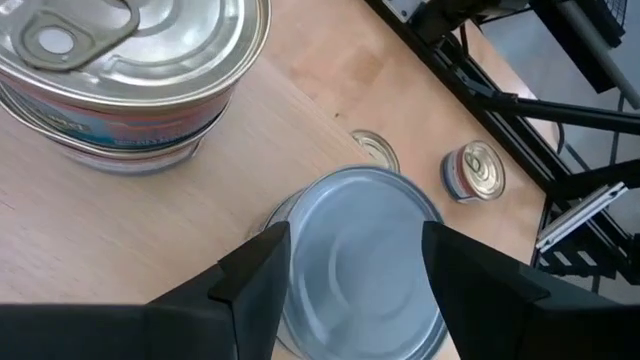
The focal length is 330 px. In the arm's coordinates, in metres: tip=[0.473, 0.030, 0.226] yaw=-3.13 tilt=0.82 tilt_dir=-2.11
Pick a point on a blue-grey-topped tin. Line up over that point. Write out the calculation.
Blue-grey-topped tin: pixel (360, 261)
Spot straight below the gripper: (330, 244)
Gap right in the image ≈ 0.012 m
Gap up in the image ≈ -0.005 m
Image right, in the arm's axes = (cos(yaw), sin(yaw)) = (cos(-3.13), sin(-3.13)) = (-1.000, -0.012)
Image up, in the arm's axes = (-sin(yaw), cos(yaw)) = (0.012, -1.000)
Move = gap right * image right + gap up * image up = 0.012 * (-1.000, -0.012) + (-0.005) * (0.012, -1.000) = (-0.012, 0.005) m
New position = tip + move = (0.473, 0.030) + (-0.012, 0.005) = (0.461, 0.035) m
Distance to move = sqrt((-0.012)^2 + 0.005^2) = 0.013 m
Already lined up (within 0.02 m)? 0.013 < 0.02, so yes
